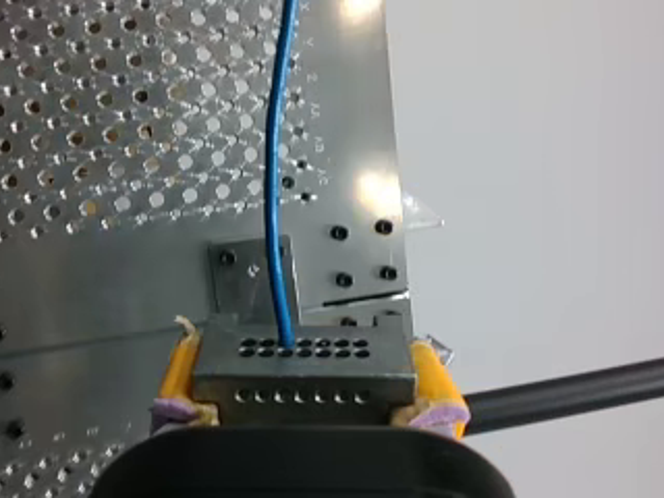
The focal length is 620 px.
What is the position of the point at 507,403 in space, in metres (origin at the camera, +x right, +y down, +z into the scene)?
(0.129, 0.114, 0.468)

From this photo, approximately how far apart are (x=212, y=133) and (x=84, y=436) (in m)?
0.202

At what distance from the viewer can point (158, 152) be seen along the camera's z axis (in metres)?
0.368

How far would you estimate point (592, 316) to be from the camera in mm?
471

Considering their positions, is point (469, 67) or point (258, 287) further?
point (469, 67)

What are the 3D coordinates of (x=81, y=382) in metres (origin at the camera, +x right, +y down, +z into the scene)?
(-0.152, 0.082, 0.372)

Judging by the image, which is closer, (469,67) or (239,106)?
(239,106)

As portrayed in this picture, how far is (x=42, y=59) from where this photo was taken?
34.9 cm

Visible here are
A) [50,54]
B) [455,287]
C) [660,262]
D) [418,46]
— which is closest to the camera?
[50,54]

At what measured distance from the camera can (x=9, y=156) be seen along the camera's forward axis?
1.149 feet

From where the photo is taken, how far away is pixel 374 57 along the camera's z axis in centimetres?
38.9

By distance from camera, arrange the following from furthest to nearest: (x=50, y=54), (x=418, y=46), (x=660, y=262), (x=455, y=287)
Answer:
(x=660, y=262)
(x=455, y=287)
(x=418, y=46)
(x=50, y=54)

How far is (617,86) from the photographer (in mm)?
450

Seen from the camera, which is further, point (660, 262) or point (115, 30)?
point (660, 262)

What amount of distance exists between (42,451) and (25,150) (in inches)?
7.13

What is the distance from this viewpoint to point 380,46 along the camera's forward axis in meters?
0.390

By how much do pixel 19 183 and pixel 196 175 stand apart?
0.329 ft

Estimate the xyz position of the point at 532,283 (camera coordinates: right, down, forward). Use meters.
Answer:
(0.142, 0.024, 0.453)

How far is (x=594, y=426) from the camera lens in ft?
1.731

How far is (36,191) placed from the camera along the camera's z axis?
355 millimetres

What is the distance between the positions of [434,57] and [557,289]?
7.31 inches

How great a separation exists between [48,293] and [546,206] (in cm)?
33.3

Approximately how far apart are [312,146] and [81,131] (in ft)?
0.446
